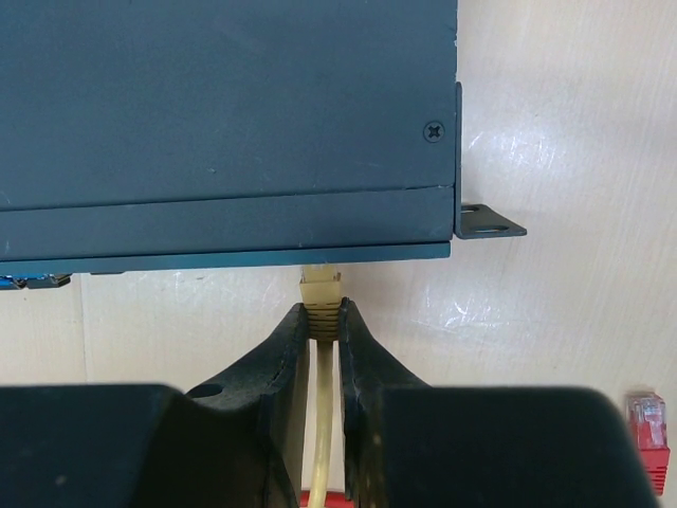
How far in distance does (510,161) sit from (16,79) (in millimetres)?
156

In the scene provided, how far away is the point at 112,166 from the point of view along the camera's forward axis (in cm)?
11.7

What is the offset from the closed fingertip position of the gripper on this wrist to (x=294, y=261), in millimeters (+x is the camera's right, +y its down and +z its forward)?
(-8, -18, -27)

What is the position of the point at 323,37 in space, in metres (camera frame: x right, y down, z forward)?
(-0.004, -0.055, 0.105)

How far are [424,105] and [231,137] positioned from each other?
0.172 ft

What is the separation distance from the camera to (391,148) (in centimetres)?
11.2

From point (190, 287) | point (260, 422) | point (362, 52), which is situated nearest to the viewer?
point (260, 422)

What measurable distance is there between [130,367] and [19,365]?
51 mm

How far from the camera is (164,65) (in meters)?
0.11

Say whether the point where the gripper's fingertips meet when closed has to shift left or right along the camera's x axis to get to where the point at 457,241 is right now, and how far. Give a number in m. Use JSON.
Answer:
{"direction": "right", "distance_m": 0.051}

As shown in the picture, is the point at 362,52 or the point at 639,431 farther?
the point at 639,431

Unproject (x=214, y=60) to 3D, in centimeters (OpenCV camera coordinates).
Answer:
(-3.3, -5.1, 10.7)

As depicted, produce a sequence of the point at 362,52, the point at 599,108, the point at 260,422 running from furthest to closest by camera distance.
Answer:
1. the point at 599,108
2. the point at 362,52
3. the point at 260,422

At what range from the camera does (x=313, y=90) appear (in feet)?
0.36

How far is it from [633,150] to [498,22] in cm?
6.8

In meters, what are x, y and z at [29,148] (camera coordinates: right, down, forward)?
(-0.087, -0.030, 0.116)

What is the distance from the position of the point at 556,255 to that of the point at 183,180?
0.14m

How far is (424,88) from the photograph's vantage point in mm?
108

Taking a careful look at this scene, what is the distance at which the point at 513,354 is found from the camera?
6.91 inches

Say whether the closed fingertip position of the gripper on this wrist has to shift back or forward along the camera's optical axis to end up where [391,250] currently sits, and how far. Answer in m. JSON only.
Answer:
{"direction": "back", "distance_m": 0.030}

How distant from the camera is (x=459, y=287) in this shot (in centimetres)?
16.8

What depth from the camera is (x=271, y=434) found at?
2.53 inches

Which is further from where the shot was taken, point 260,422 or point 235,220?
point 235,220

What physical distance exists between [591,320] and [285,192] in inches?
5.40

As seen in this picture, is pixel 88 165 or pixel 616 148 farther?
pixel 616 148

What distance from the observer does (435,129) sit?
0.11 m

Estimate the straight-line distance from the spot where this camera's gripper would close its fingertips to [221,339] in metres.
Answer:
0.06
